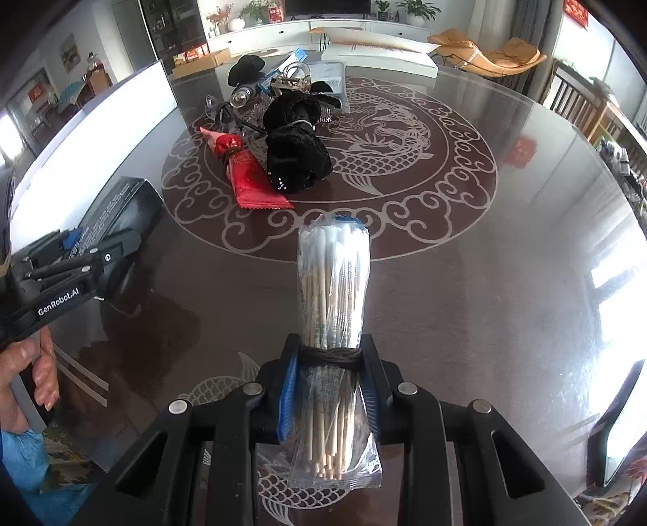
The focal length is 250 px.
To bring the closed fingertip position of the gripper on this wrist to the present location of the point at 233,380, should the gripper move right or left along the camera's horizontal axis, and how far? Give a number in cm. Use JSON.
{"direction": "left", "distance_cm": 5.6}

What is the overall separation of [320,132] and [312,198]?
0.096m

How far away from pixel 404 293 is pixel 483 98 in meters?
0.429

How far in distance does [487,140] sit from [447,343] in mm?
260

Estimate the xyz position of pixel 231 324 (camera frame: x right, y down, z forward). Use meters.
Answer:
(-0.059, 0.028, 0.145)

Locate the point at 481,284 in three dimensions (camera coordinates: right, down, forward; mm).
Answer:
(107, 4, 149)

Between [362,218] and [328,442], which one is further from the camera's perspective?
[362,218]

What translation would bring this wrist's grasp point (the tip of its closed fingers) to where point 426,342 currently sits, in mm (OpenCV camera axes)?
(57, 1, 7)

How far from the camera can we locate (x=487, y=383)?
0.400 ft

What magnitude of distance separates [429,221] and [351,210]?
59mm

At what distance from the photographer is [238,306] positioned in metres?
0.150

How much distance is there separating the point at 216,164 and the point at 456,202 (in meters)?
0.225

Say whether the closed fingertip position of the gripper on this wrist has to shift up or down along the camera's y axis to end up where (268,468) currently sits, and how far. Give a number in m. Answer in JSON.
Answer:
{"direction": "down", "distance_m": 0.070}

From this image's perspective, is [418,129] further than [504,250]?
Yes

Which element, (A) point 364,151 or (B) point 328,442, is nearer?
(B) point 328,442

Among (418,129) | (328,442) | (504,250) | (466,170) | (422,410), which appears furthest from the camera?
(418,129)

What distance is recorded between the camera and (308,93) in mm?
203

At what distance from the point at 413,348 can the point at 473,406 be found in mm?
69

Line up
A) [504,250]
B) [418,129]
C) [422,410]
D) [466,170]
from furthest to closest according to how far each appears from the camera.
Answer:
[418,129] → [466,170] → [504,250] → [422,410]

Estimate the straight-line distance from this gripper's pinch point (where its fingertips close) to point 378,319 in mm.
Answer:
35

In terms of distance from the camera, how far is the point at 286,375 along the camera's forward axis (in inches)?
3.41

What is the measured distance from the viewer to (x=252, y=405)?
71 mm

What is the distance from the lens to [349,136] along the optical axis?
0.219m

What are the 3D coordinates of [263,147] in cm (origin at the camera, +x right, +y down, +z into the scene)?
(-6.3, -12.9, 21.6)

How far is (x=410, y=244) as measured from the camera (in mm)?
164

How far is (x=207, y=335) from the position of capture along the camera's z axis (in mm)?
142

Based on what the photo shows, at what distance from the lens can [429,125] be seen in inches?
9.10
